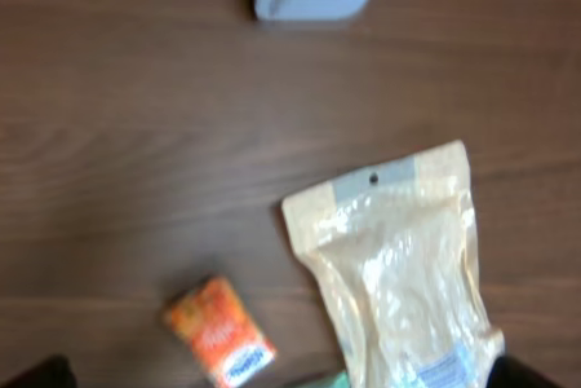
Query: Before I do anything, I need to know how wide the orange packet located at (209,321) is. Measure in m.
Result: 0.045 metres
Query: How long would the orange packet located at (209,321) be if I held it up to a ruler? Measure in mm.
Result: 74 millimetres
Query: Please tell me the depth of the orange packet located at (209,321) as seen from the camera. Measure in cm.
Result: 29.4 centimetres
